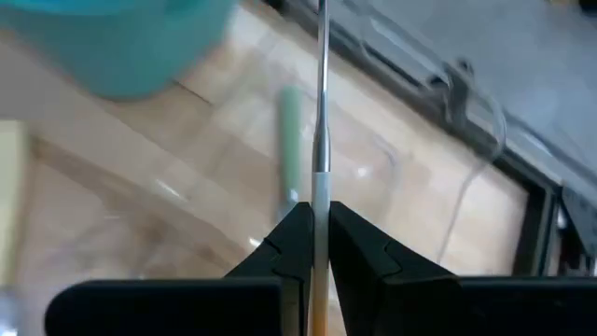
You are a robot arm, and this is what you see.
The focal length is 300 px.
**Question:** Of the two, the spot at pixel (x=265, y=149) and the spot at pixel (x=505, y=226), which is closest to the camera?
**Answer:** It's the spot at pixel (x=265, y=149).

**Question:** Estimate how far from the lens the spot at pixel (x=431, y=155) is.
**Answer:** Roughly 12 inches.

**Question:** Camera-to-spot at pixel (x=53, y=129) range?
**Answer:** It's about 9 inches away.

